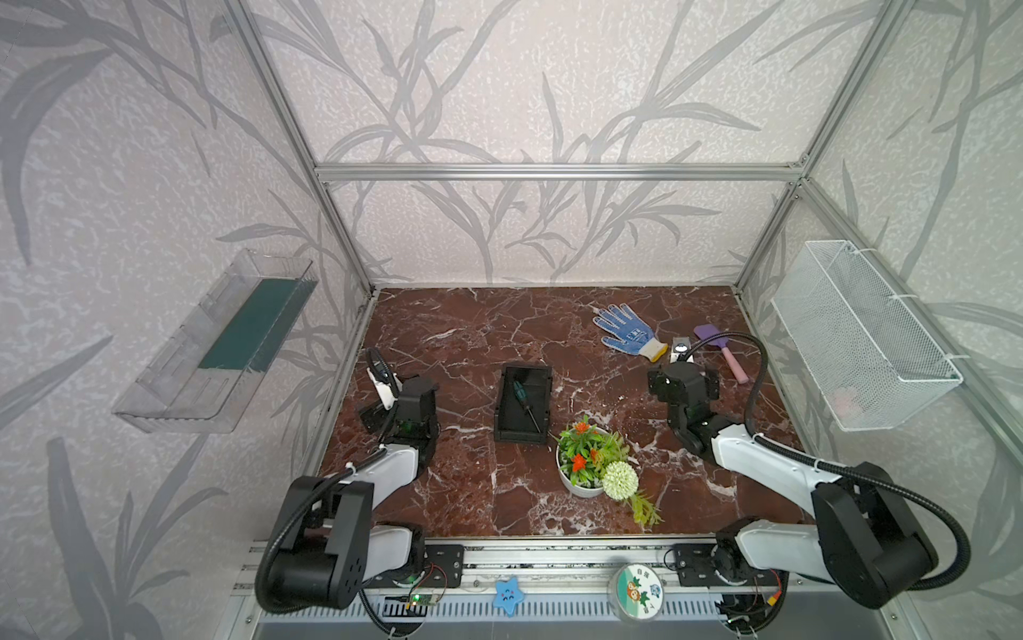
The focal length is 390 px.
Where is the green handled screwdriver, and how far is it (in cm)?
(518, 388), 97.8 cm
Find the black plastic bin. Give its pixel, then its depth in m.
(522, 412), 0.960 m
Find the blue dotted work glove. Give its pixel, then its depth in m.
(633, 337), 1.107 m
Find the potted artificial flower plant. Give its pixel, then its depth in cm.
(594, 460), 70.1 cm
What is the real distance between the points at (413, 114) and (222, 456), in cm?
78.5
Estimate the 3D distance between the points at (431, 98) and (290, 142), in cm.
33.8
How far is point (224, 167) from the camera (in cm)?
71.8
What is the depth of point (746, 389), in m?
1.01
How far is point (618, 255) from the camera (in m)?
1.20
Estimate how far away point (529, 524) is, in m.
0.81
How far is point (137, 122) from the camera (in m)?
0.56
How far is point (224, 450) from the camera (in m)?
0.72
